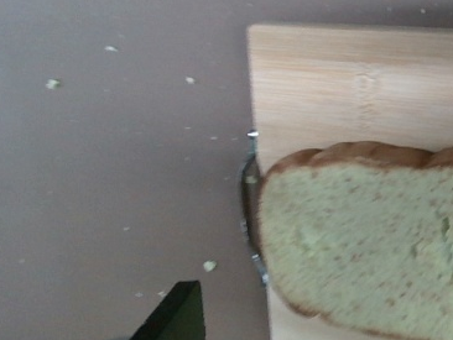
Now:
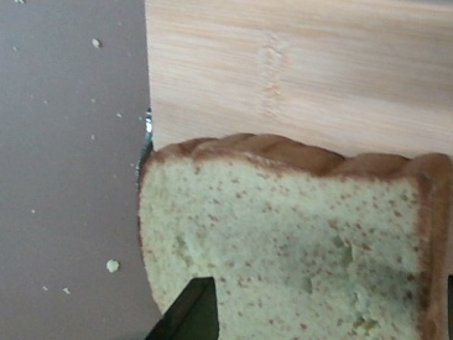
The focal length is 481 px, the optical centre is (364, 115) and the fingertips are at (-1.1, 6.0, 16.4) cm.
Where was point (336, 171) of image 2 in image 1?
[433, 163]
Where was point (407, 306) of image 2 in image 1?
out of view
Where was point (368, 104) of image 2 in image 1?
[447, 111]
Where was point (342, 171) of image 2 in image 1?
[439, 162]
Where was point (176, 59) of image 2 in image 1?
[279, 90]
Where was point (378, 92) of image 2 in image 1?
out of view
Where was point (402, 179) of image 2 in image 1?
out of view
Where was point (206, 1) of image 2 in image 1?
[305, 43]
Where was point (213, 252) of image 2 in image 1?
[329, 238]
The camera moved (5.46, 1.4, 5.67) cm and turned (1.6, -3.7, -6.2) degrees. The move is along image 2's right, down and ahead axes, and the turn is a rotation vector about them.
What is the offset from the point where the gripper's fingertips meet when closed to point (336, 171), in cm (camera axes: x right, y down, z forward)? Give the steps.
In image 1: (433, 163)
Lens distortion: small
Without the rotation = (433, 163) rotated by (-1.6, 3.7, 6.2) degrees = (459, 186)
Disparity in x = 459 - 336 = 123 px
Pixels from centre = 459 - 364 = 95 px
Depth = (focal length · move right - pixels from centre · move ahead) / disparity = (481 · 5.46 - 95 · 5.67) / 123 = (2626.26 - 538.65) / 123 = 2087.61 / 123 = 17.0 cm
Right of the camera = (x - centre x) · depth / focal length = (336 - 364) · 17.0 / 481 = -1.0 cm
Down from the camera = (y - centre y) · depth / focal length = (171 - 115) · 17.0 / 481 = 2.0 cm
From the fingertips = (right, down, depth) - fingertips = (-1.0, 2.0, 17.0) - (-1.1, 6.0, 16.4) = (0.1, -4.0, 0.6) cm
Between the fingers? no
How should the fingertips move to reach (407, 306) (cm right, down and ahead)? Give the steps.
In image 1: out of view, so can't triangulate
Estimated depth ≈ 17.0 cm
Right of the camera = (x - centre x) · depth / focal length = (407 - 364) · 17.0 / 481 = 1.5 cm
Down from the camera = (y - centre y) · depth / focal length = (306 - 115) · 17.0 / 481 = 6.8 cm
From the fingertips = (right, down, depth) - fingertips = (1.5, 6.8, 17.0) - (-1.1, 6.0, 16.4) = (2.6, 0.8, 0.6) cm
Between the fingers? maybe
